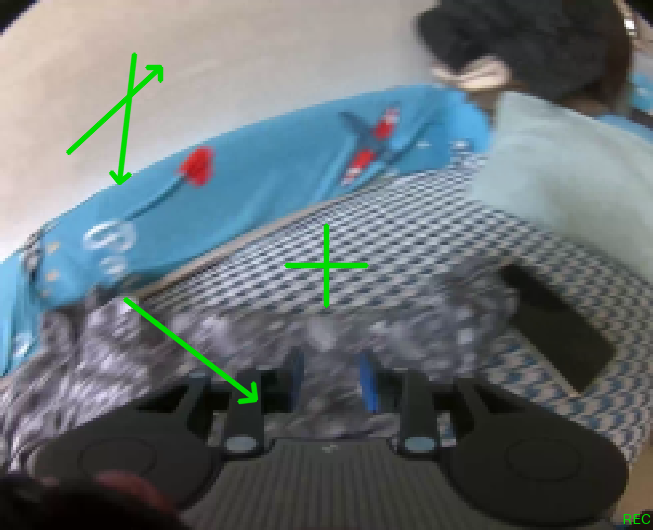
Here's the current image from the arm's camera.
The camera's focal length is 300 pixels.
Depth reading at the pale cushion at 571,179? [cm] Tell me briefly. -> That's 29.6 cm.
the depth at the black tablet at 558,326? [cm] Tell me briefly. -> Estimated at 22.8 cm.
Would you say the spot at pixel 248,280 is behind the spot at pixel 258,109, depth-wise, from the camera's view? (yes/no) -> No.
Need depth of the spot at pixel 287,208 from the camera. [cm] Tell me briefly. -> 48.5 cm or so.
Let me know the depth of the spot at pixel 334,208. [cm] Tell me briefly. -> 49.1 cm or so.
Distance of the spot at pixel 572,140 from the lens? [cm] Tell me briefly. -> 29.5 cm from the camera.
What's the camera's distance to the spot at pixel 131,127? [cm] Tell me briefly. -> Around 38.2 cm.
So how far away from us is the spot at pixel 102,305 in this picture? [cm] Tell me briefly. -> The spot at pixel 102,305 sits about 33.2 cm away.
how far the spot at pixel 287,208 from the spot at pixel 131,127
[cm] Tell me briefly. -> Close to 31.6 cm.
